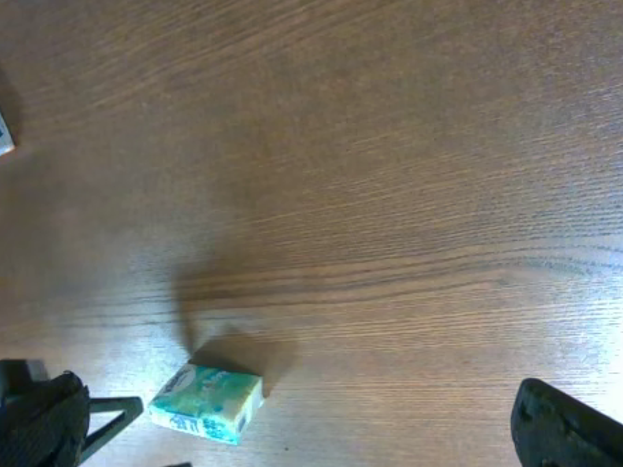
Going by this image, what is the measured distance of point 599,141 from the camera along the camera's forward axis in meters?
0.231

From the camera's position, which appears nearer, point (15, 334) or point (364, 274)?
point (364, 274)

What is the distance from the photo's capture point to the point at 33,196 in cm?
37.4

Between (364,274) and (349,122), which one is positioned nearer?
(349,122)

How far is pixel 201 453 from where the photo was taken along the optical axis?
1.367ft

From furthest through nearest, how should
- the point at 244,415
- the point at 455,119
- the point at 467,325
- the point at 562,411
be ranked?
the point at 244,415 → the point at 467,325 → the point at 455,119 → the point at 562,411

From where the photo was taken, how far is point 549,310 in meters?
0.267

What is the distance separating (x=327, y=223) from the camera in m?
0.294

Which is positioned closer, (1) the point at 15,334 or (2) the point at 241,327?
(2) the point at 241,327

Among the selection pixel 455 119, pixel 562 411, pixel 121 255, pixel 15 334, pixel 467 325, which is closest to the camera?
pixel 562 411

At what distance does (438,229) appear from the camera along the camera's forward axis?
0.272 m

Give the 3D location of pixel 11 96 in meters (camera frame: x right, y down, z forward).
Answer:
(-0.238, -0.109, 0.344)

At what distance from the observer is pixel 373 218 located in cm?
28.3

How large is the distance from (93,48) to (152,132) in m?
0.070

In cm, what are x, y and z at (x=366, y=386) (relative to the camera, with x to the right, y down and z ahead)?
(4.0, 11.4, 32.9)

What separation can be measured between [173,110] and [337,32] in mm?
124

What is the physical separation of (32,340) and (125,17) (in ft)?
1.107

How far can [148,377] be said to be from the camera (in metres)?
0.403

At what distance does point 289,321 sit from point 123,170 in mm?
169

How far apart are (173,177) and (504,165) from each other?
0.721ft

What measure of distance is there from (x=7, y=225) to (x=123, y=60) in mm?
209

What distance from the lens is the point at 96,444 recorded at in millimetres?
335

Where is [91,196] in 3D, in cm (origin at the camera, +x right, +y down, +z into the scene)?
(-17.8, -3.0, 35.3)
